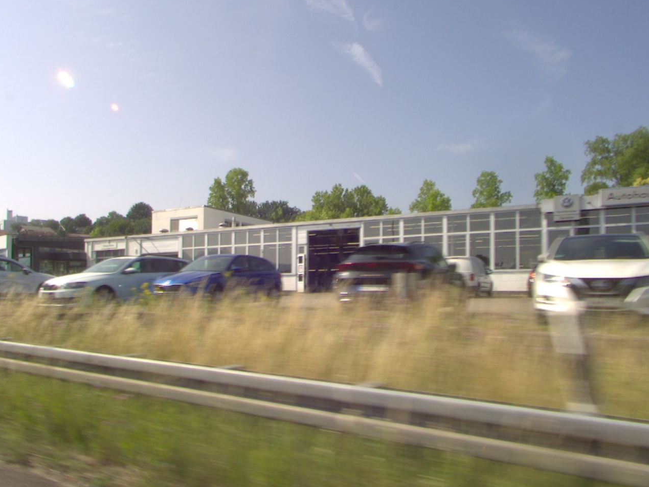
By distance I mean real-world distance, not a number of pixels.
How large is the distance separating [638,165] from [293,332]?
79792mm

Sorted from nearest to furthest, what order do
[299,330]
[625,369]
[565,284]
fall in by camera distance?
[625,369] → [299,330] → [565,284]

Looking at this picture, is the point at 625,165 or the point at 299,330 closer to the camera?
the point at 299,330

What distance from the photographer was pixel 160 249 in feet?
129

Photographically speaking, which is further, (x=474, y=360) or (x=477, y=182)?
(x=477, y=182)

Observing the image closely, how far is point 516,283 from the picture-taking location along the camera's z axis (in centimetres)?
2639

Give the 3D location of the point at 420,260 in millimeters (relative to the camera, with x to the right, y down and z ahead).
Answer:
(1702, 293, 9093)

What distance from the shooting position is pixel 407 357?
14.5 feet

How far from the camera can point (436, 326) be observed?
5365mm

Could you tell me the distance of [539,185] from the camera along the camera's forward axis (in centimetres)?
7064

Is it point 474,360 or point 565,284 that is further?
point 565,284

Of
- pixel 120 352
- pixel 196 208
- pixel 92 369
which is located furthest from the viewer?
pixel 196 208

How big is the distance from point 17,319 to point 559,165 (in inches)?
2872

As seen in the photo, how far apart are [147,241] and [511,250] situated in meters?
33.4

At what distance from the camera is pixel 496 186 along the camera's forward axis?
7830 cm

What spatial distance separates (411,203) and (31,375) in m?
77.6

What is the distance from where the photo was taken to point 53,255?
43.1 metres

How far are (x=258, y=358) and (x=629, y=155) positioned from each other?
80732 millimetres

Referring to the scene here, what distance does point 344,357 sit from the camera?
5177 millimetres

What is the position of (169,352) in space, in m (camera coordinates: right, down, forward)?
(-1.80, 1.22, 5.67)

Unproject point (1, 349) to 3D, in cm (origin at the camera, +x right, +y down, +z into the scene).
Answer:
(-352, 110, 524)

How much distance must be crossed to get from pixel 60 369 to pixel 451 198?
227ft

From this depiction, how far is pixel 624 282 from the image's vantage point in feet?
21.6
